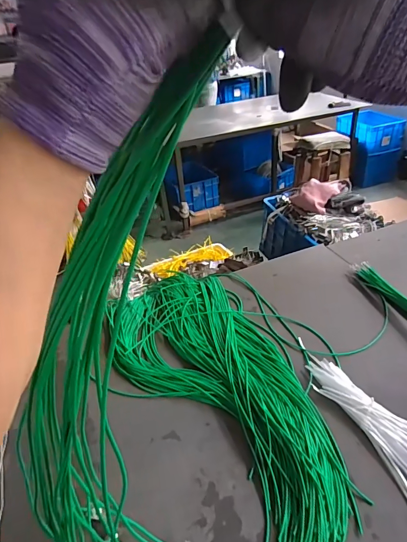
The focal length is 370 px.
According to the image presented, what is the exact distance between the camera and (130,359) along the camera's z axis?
1.027m

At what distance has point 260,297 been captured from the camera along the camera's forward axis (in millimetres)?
1201

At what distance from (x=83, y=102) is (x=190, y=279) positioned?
1.115 m

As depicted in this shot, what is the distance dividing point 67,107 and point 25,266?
0.083 m

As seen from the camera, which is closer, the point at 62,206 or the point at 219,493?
the point at 62,206

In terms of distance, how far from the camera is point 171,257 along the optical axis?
2.193 meters

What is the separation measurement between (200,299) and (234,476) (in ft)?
1.795

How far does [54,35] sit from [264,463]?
791mm

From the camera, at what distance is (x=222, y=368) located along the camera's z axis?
3.104 feet

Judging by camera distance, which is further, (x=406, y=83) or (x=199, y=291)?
(x=199, y=291)

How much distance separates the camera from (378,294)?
1146 millimetres

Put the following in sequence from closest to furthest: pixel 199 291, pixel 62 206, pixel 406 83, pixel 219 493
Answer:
pixel 406 83
pixel 62 206
pixel 219 493
pixel 199 291

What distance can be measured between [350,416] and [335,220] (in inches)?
39.61

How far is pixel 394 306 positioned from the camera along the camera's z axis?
109.5 centimetres

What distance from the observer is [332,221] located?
160.6 centimetres

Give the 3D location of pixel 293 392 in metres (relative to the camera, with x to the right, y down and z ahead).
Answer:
(0.217, 0.294, 0.868)

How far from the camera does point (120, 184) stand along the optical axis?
0.271 meters

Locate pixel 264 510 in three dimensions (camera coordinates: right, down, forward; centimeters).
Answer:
(11.9, 46.0, 69.1)

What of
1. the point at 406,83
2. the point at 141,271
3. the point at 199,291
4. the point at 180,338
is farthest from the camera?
the point at 141,271

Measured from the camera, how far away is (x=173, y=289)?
4.095 ft

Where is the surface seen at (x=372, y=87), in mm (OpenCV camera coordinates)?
(74, -79, 161)

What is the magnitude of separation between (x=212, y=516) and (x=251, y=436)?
171mm

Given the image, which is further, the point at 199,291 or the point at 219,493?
the point at 199,291
